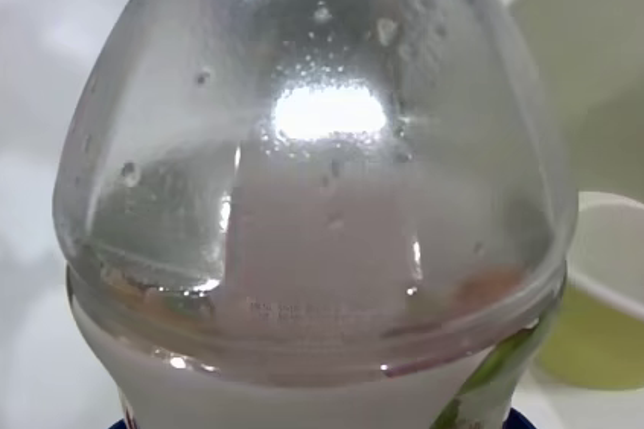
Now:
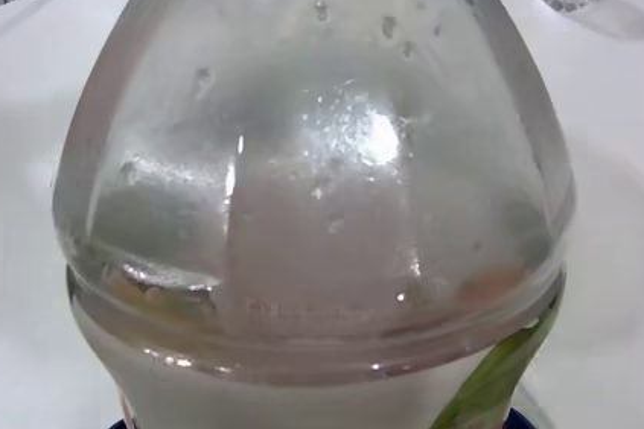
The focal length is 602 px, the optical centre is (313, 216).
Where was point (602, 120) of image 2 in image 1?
out of view
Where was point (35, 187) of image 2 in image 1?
[52, 48]
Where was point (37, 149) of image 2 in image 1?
[46, 20]
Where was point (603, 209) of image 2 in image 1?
out of view
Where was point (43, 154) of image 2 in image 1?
[52, 22]
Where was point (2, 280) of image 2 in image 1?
[42, 122]
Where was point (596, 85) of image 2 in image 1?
out of view
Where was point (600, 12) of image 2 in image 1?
out of view
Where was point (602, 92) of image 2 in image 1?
out of view
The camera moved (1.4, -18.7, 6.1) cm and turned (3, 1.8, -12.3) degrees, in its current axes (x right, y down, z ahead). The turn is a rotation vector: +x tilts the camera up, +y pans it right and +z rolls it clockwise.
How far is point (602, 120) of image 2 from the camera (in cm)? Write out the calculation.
In image 1: out of view, so can't triangulate
Estimated depth ≈ 62.2 cm
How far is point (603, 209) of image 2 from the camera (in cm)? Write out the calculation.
In image 1: out of view, so can't triangulate
Estimated depth ≈ 56.8 cm
